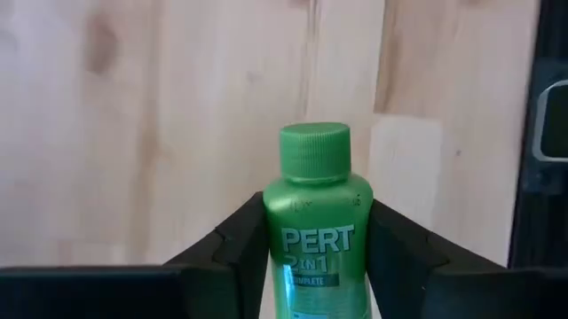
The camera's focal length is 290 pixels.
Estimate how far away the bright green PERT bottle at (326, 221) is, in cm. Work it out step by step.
True span ~ 3.0 cm
Edge pixels: (268, 221), (366, 221)
Span in the image = 366 - 268 = 98 px
Distance = focal length * true span / span in the image = 290 * 3.0 / 98 = 8.9 cm
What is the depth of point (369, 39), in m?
0.167
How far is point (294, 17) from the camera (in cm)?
16.3
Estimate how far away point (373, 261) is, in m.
0.084
